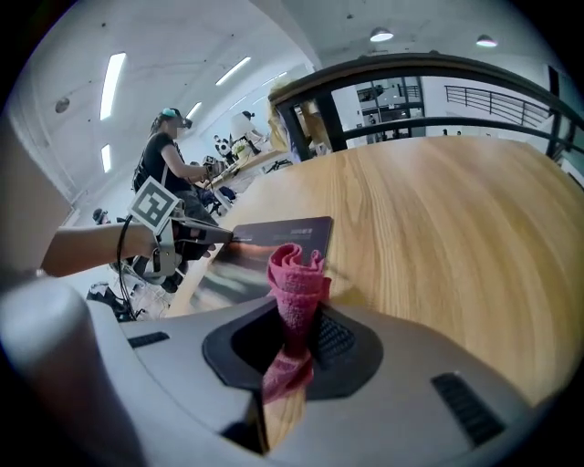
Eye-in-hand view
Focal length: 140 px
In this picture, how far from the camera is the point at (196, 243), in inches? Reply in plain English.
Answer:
The point at (196, 243) sits 9.5 in from the camera.
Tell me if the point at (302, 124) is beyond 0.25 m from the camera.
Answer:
yes
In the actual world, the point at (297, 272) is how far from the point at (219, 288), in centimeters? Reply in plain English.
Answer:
The segment joining the point at (297, 272) and the point at (219, 288) has a length of 19.4 cm.
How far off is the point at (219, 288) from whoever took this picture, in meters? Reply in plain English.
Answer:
The point at (219, 288) sits 0.202 m from the camera.
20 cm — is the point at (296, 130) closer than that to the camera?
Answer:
no
